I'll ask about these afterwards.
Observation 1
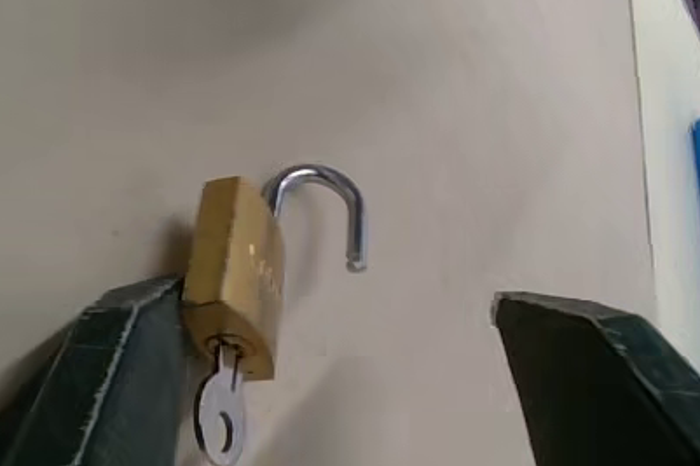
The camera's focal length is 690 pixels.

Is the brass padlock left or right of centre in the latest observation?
left
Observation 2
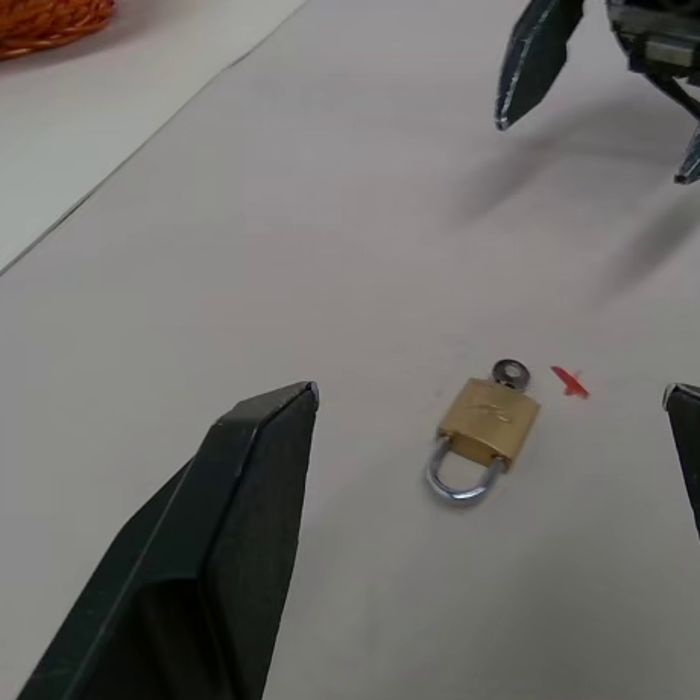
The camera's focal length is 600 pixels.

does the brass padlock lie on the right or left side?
right
